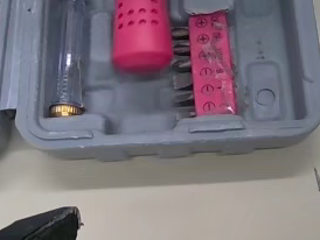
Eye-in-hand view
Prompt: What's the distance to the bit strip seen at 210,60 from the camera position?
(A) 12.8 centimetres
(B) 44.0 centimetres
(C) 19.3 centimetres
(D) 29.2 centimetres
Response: (C) 19.3 centimetres

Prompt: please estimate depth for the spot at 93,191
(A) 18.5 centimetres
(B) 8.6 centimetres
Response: (A) 18.5 centimetres

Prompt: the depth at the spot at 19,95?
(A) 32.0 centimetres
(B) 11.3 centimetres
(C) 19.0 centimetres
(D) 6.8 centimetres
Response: (C) 19.0 centimetres

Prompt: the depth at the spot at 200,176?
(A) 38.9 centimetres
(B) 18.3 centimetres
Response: (B) 18.3 centimetres

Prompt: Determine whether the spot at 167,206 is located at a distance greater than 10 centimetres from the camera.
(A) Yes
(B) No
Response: (A) Yes

